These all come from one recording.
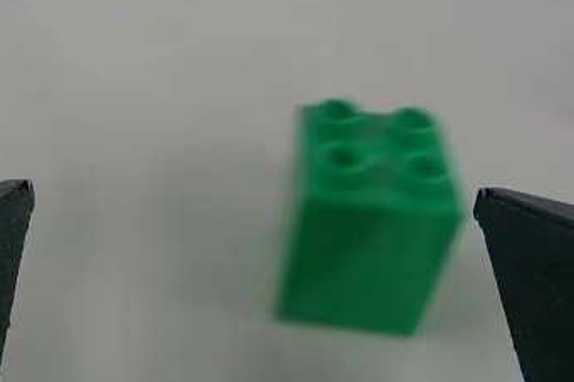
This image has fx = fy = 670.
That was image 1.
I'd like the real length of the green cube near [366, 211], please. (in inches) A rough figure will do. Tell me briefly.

2 in, roughly.

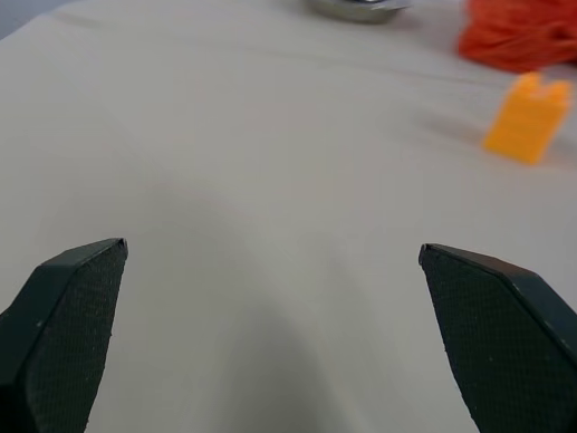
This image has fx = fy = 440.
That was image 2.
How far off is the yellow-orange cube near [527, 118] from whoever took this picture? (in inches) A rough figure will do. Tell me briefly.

Close to 10 in.

